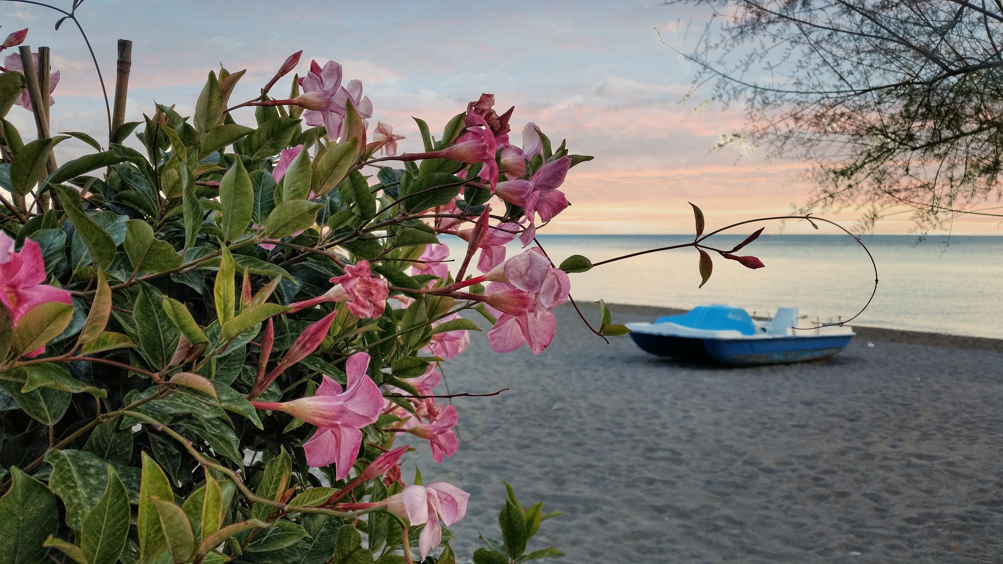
Do you know how wide the green leaf at x=154, y=326 is, in millimeters? No need to be exact.
Answer:
approx. 28 mm
What depth would a depth sensor at the camera report for the green leaf at x=154, y=326, in millimeters? No need to be exact.
Answer:
approx. 687 mm
